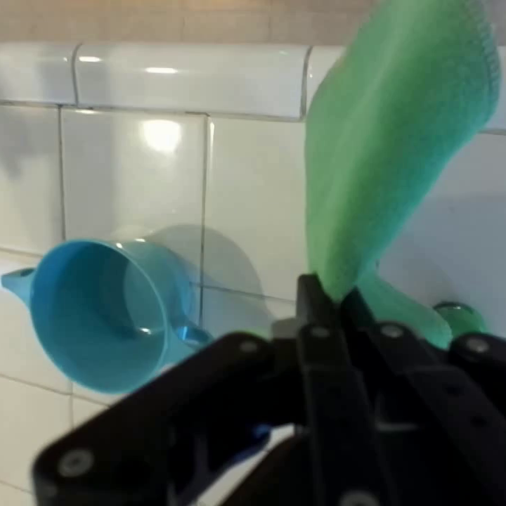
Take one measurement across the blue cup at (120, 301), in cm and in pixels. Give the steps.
Actual size ~ 10.7 cm
Edge pixels: (44, 349), (187, 261)
Apparent size = sqrt((187 - 44)**2 + (349 - 261)**2) = 168 px
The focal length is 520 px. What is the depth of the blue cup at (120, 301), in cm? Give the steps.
Depth = focal length * actual size / apparent size = 520 * 10.7 / 168 = 33.1 cm
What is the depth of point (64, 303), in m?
0.34
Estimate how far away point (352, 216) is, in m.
0.15
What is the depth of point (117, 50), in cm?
33.5
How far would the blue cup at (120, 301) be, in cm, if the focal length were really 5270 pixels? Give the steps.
Depth = focal length * actual size / apparent size = 5270 * 10.7 / 168 = 335.6 cm
